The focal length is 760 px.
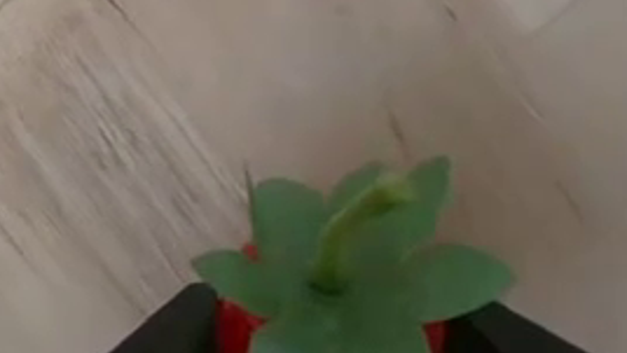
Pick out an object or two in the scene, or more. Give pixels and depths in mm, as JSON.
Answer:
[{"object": "green leafy cap", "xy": [340, 333], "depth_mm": 90}]

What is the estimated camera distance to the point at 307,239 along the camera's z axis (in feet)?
0.336

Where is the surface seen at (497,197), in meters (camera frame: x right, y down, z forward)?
(0.028, 0.003, 0.118)

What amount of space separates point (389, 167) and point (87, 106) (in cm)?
5.0

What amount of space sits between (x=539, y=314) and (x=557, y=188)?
20 millimetres

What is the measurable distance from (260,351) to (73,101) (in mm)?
60

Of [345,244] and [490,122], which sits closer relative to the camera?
[345,244]

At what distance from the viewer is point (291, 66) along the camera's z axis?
11.9 cm

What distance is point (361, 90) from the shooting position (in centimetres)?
11.9

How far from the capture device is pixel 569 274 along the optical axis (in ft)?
0.389

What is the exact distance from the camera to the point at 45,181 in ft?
0.412

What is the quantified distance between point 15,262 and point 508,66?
87mm

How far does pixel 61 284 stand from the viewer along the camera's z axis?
12.7 centimetres

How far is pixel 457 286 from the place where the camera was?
0.094 m

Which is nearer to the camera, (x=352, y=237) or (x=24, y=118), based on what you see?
(x=352, y=237)

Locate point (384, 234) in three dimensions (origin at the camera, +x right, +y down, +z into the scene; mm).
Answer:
(9, 8, 99)

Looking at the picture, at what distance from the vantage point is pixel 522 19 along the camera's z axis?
0.115 meters
